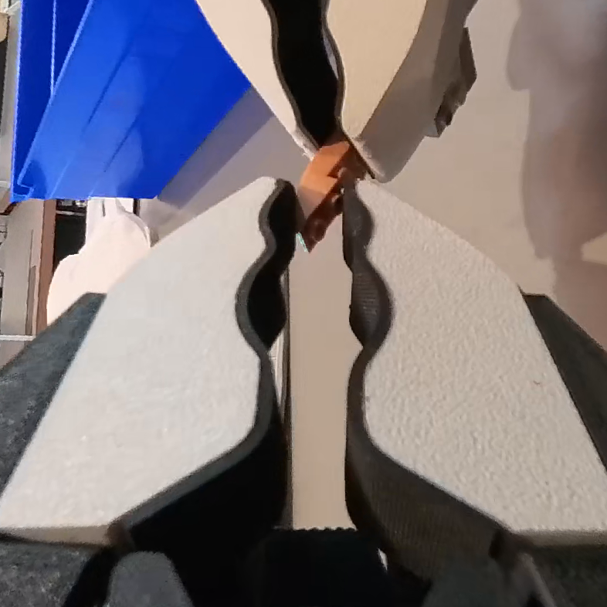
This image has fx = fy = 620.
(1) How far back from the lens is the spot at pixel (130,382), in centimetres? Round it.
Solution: It's about 8 centimetres away.
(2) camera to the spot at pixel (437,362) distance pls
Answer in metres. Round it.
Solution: 0.08 metres.
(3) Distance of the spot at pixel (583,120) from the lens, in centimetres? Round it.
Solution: 17 centimetres.
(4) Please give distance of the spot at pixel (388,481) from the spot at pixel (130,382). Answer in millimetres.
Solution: Just about 34 millimetres.
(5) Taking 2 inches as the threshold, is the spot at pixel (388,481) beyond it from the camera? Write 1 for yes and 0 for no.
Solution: 1
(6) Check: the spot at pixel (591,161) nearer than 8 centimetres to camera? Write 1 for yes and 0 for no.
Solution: 0
